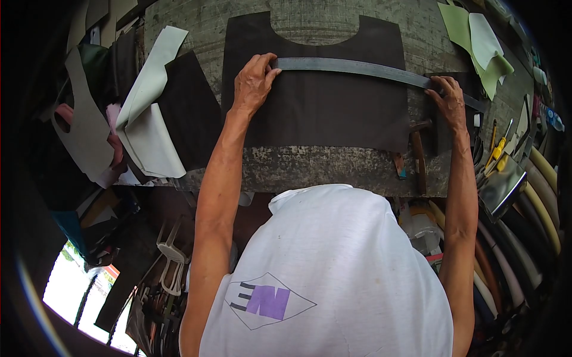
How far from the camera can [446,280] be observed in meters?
0.195

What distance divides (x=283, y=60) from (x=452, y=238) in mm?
507

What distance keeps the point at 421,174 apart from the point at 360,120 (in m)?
0.243

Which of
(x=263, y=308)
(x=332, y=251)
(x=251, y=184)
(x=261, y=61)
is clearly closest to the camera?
(x=263, y=308)

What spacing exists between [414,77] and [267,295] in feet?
1.637

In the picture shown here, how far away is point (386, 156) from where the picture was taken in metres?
0.433

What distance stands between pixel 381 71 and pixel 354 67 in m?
0.063

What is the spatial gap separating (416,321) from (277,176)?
1.488 feet

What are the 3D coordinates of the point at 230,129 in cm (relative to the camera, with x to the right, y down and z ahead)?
(-11.0, -10.4, 30.2)

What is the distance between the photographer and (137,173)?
0.493m

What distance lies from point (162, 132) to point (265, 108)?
0.313m

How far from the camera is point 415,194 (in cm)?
48.2

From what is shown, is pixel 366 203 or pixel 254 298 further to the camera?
pixel 366 203

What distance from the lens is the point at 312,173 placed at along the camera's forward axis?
1.604 ft

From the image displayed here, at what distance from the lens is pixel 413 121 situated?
36.2 centimetres

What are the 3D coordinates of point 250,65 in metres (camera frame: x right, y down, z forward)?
(-0.078, -0.230, 0.281)

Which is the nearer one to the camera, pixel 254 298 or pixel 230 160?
pixel 254 298

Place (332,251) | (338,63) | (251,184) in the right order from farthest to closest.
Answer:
(251,184) → (338,63) → (332,251)

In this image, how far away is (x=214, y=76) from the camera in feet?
1.124

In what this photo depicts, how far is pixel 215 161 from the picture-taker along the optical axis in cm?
30.2

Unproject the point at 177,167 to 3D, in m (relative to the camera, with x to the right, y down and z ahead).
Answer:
(-0.349, -0.060, 0.475)

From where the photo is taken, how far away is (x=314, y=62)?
1.032 feet
